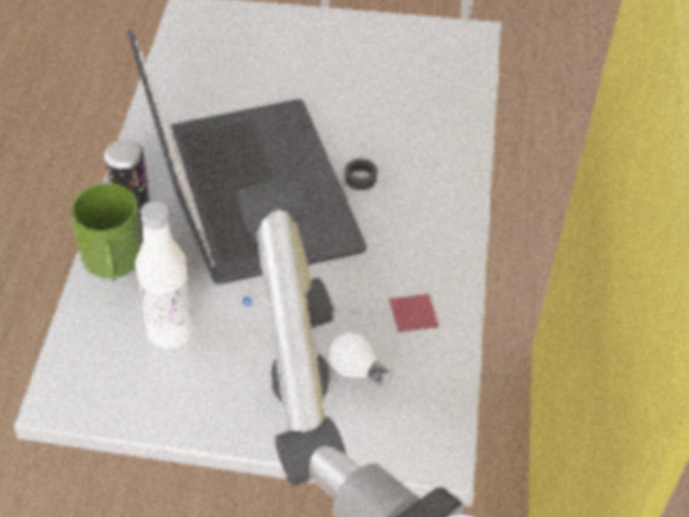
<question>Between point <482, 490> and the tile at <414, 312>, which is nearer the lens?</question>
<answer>The tile at <414, 312>.</answer>
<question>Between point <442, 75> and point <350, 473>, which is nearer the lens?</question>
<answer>Point <350, 473>.</answer>
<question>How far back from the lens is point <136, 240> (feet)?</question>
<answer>5.1 feet.</answer>
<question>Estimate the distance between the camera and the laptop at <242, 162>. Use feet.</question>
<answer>5.6 feet.</answer>
